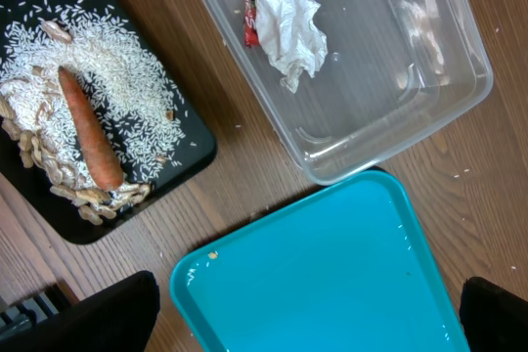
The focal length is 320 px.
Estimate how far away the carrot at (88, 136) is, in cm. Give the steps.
Real size ≈ 12.2 cm
Edges: (58, 76), (115, 189)
Apparent size = √((115 - 58)² + (189 - 76)²) = 127 px
Distance = focal length × real size / apparent size = 320 × 12.2 / 127 = 30.7 cm
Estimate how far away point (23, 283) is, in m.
0.353
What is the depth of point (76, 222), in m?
0.340
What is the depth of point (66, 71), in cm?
31.1
